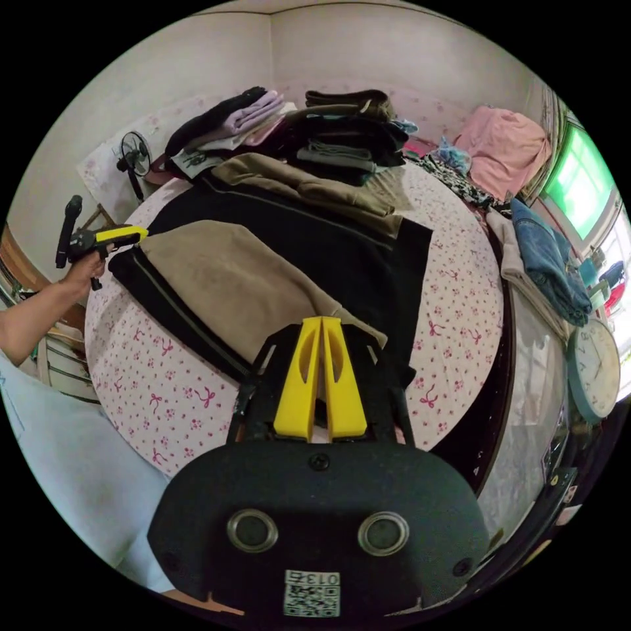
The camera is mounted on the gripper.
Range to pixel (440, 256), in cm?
~29.5 centimeters

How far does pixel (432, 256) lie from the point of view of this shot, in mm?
~295 millimeters

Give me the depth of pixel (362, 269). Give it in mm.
~262 millimeters

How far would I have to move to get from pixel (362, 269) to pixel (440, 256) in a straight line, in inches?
~7.1 inches

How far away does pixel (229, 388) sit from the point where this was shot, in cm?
~20.2 centimeters

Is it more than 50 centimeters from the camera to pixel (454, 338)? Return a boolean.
false

